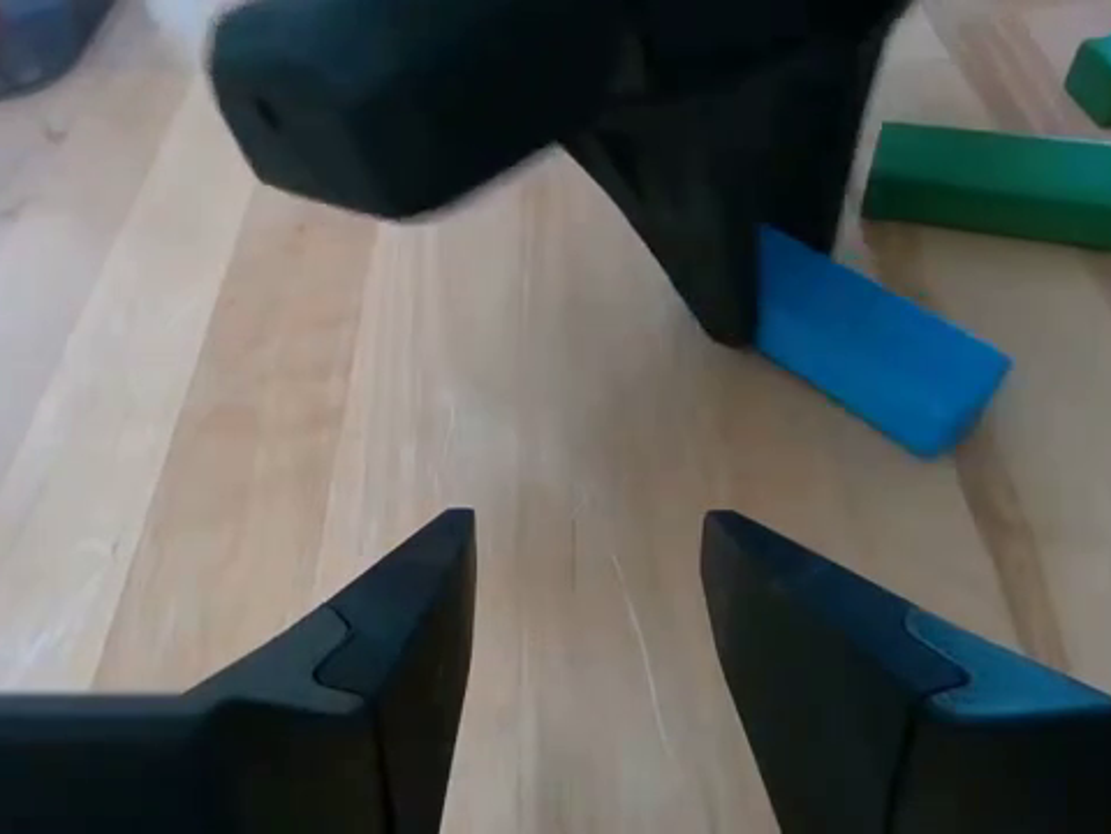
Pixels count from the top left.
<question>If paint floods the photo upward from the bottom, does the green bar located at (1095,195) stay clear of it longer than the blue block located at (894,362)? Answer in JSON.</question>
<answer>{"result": "yes"}</answer>
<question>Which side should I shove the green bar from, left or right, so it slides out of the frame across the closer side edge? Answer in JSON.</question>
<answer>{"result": "left"}</answer>
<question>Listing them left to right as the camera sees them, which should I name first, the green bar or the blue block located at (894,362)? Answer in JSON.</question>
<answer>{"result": "the blue block"}</answer>
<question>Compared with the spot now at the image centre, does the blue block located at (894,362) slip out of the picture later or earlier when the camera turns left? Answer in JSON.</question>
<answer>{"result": "earlier"}</answer>
